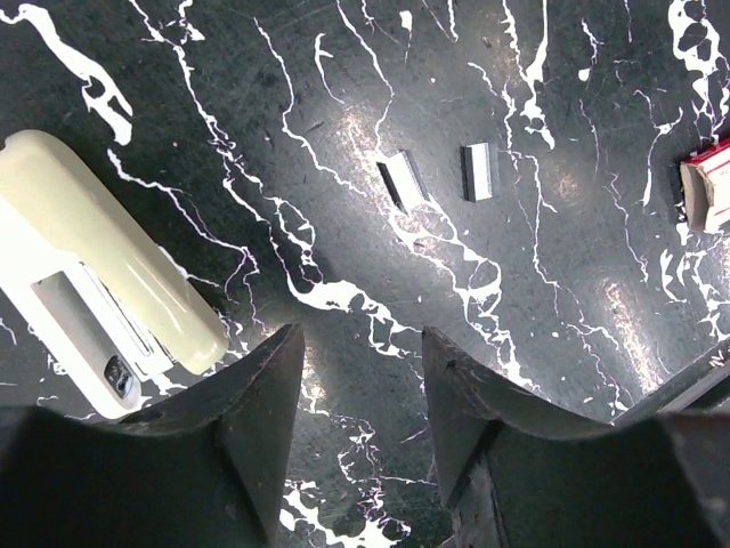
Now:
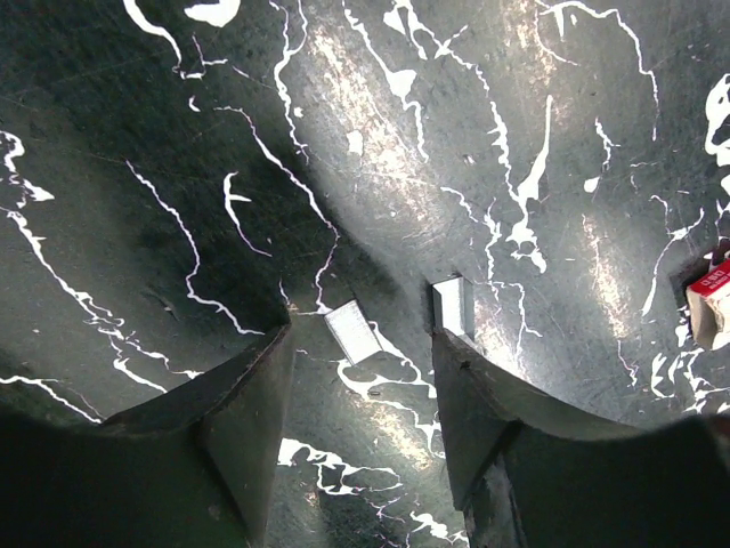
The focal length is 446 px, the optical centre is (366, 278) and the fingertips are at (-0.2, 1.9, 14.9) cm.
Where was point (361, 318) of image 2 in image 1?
[409, 168]
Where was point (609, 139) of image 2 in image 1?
[594, 37]
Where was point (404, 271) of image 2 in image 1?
[441, 131]
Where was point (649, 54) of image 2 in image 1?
out of view
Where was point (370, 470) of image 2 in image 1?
[414, 332]
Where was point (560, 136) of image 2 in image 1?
[556, 30]
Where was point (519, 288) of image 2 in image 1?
[534, 161]
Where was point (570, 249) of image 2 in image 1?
[573, 130]
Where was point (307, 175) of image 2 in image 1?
[372, 41]
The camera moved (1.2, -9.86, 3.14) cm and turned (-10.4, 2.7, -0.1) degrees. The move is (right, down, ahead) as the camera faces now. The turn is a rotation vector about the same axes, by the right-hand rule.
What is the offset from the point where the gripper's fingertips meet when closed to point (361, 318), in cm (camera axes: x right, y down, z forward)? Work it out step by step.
Same point in image 1: (409, 168)
Lens distortion: small
Without the rotation = (409, 168) rotated by (10.4, -2.7, 0.1) degrees = (390, 78)
Parallax in y = 78 - 318 = -240 px
Pixels from centre = 78 - 278 = -200 px
Depth = (focal length × move down - pixels from centre × move ahead) / parallax = (446 × (-9.86) - (-200) × 3.14) / (-240) = (-4397.56 - (-628)) / (-240) = -3769.56 / (-240) = 15.7 cm
Right of the camera = (x - centre x) × depth / focal length = (361 - 366) × 15.7 / 446 = -0.2 cm
Down from the camera = (y - centre y) × depth / focal length = (318 - 278) × 15.7 / 446 = 1.4 cm
From the fingertips = (right, down, depth) - fingertips = (-0.2, 1.4, 15.7) - (-0.2, 1.9, 14.9) = (0.0, -0.5, 0.8) cm
Between the fingers? maybe
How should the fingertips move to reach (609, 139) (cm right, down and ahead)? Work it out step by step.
Same point in image 1: (594, 37)
Lens distortion: small
Without the rotation = (594, 37) rotated by (10.4, -2.7, 0.1) degrees = (595, -72)
Parallax in y = -72 - 139 = -211 px
Pixels from centre = -72 - 278 = -350 px
Depth = (focal length × move down - pixels from centre × move ahead) / parallax = (446 × (-9.86) - (-350) × 3.14) / (-211) = (-4397.56 - (-1099)) / (-211) = -3298.56 / (-211) = 15.6 cm
Right of the camera = (x - centre x) × depth / focal length = (609 - 366) × 15.6 / 446 = 8.5 cm
Down from the camera = (y - centre y) × depth / focal length = (139 - 278) × 15.6 / 446 = -4.9 cm
From the fingertips = (right, down, depth) - fingertips = (8.5, -4.9, 15.6) - (-0.2, 1.9, 14.9) = (8.7, -6.8, 0.7) cm
Between the fingers? no
